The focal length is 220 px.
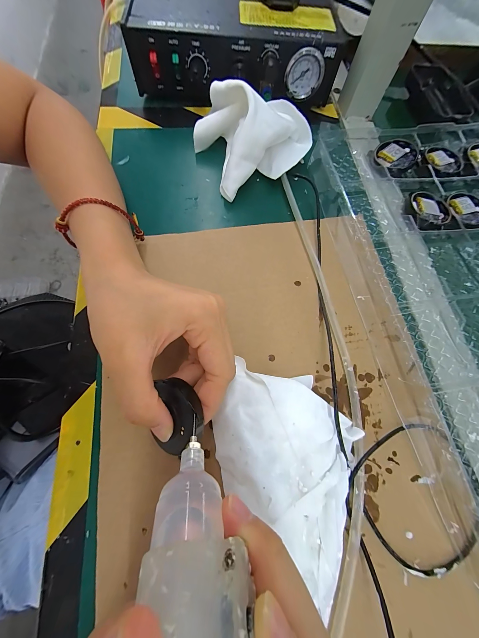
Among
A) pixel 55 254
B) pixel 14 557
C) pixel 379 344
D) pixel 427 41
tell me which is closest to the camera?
pixel 379 344

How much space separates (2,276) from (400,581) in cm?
143.2

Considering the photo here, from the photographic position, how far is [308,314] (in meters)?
0.203

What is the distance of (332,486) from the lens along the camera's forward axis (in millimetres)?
151

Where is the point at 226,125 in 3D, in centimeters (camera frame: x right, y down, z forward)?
(-1.4, -21.7, 25.2)

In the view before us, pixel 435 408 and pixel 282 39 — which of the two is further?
pixel 282 39

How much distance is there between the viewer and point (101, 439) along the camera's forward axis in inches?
6.51

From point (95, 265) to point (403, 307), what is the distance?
249mm

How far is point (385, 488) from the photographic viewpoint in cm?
16.3

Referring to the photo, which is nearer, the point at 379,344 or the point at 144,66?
the point at 379,344

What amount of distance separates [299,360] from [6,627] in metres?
1.275

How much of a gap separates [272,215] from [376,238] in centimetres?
11.0

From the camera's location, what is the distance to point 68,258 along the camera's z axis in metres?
1.039

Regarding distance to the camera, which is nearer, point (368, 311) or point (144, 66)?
point (368, 311)

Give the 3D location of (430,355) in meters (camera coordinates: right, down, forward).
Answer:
(0.160, 0.030, 0.189)

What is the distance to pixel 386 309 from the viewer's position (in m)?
0.205

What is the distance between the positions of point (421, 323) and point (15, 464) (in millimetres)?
412

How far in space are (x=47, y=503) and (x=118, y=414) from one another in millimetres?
151

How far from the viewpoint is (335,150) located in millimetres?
271

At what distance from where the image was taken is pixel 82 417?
0.556 feet

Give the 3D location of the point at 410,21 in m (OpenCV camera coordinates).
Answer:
(0.166, -0.288, 0.218)

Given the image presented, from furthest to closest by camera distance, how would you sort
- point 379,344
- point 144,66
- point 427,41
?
point 427,41, point 144,66, point 379,344

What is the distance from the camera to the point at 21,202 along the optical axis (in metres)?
1.184
